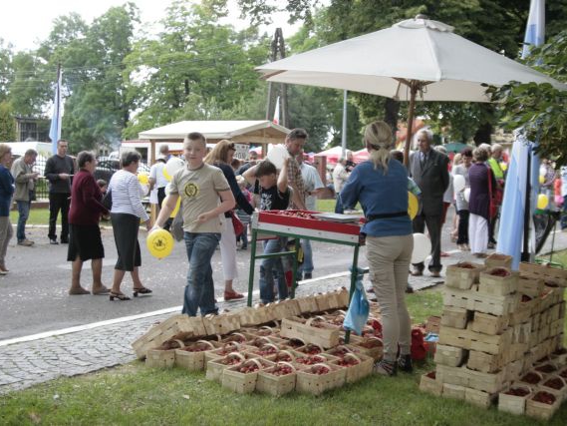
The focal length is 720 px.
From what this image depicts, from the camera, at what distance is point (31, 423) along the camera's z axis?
4618mm

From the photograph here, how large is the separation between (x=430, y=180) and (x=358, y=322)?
4.86 m

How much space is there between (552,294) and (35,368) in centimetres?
431

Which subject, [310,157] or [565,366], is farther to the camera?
[310,157]

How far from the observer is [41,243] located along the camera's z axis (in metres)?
14.8

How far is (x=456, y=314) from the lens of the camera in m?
5.34

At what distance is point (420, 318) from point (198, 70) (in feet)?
183

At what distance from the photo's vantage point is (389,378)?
225 inches

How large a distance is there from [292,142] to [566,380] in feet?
13.7

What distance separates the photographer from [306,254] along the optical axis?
10019 millimetres

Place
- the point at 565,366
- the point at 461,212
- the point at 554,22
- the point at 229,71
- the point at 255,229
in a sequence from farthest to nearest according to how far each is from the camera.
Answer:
the point at 229,71, the point at 554,22, the point at 461,212, the point at 255,229, the point at 565,366

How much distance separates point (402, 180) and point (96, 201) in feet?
15.7

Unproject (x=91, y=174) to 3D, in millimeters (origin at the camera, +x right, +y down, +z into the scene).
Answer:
(-2467, -499, 9271)

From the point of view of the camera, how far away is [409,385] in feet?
18.2

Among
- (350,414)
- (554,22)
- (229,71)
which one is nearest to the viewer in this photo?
(350,414)

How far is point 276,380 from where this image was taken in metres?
5.18

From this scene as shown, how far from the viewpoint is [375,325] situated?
6.90 metres

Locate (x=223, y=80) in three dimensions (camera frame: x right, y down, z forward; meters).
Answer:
(-5.27, -11.69, 63.54)

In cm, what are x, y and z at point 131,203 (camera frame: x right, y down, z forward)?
(-185, -12, 876)

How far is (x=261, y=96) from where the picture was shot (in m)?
54.6

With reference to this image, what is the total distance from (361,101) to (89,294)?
22164mm

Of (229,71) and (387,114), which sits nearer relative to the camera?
(387,114)

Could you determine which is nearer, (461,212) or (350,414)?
(350,414)
